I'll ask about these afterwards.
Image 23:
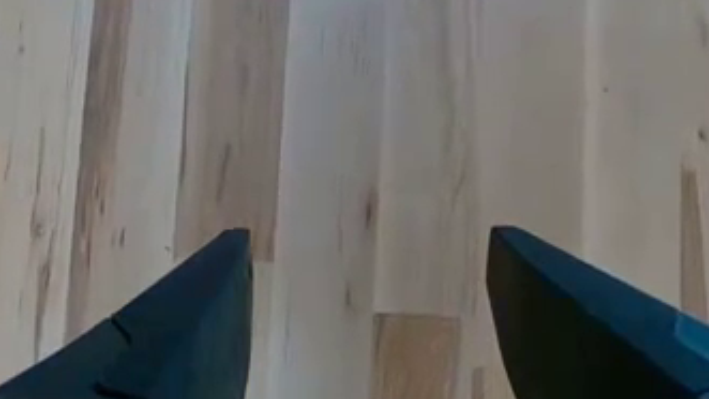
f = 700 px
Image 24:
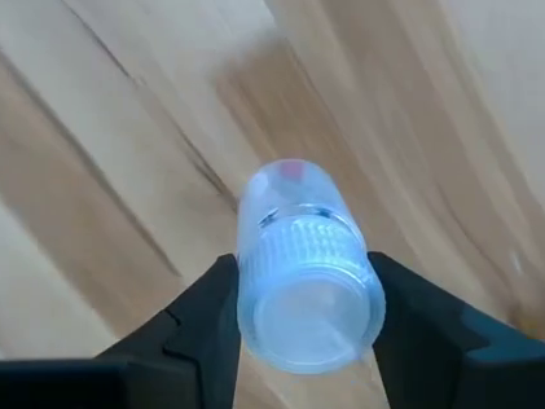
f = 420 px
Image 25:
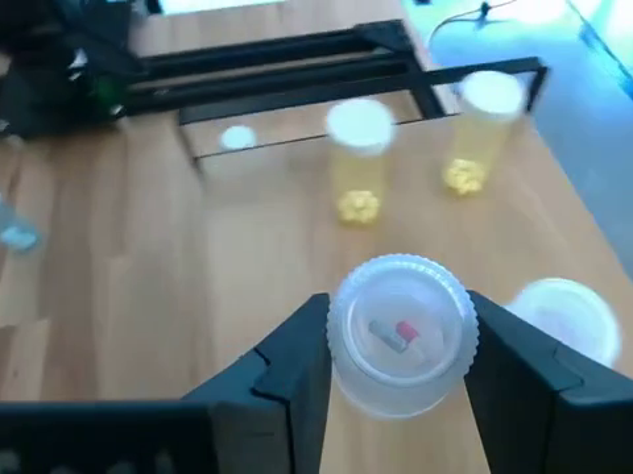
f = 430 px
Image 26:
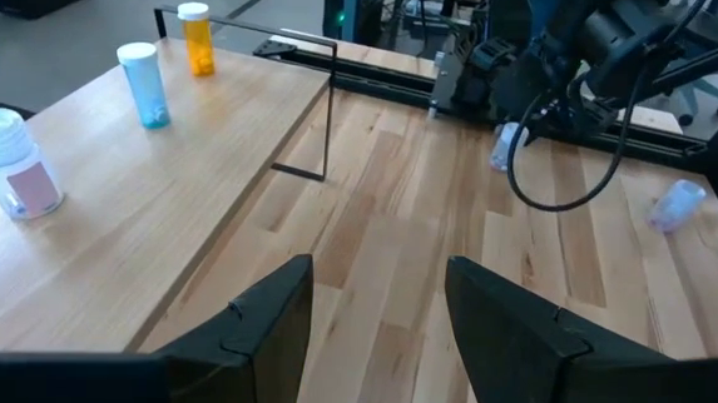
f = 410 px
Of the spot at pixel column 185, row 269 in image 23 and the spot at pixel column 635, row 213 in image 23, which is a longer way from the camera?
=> spot at pixel column 635, row 213 in image 23
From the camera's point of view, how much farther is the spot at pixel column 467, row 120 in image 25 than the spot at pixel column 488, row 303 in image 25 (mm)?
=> 87
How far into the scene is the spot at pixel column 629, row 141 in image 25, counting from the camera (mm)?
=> 1507
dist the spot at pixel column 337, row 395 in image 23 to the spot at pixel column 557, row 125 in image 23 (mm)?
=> 151
